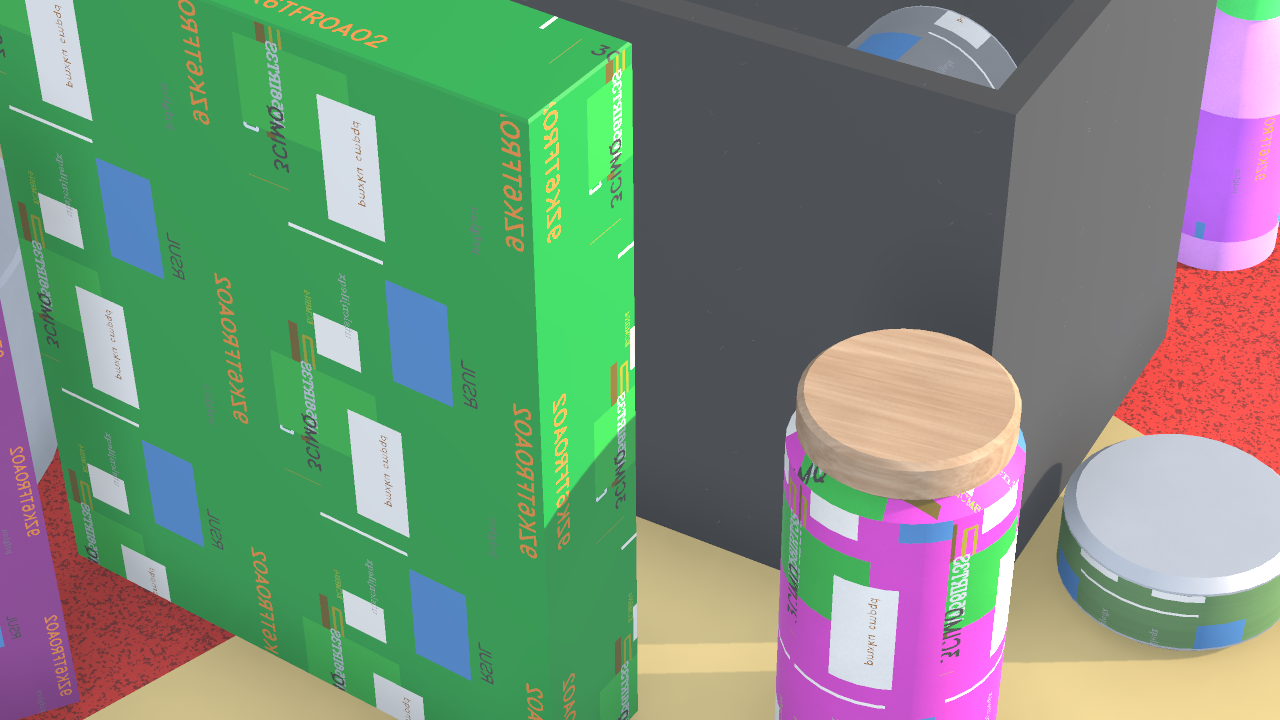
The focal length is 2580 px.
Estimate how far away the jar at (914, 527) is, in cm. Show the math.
Actual span: about 7.2 cm
Edge pixels: (782, 522), (1017, 531)
Span in pixels = sqrt((1017 - 782)^2 + (531 - 522)^2) = 235 px
Depth = focal length * actual span / span in pixels = 2580 * 7.2 / 235 = 79.0 cm
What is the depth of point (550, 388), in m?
0.751
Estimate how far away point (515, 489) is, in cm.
77.7
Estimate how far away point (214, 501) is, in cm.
87.7
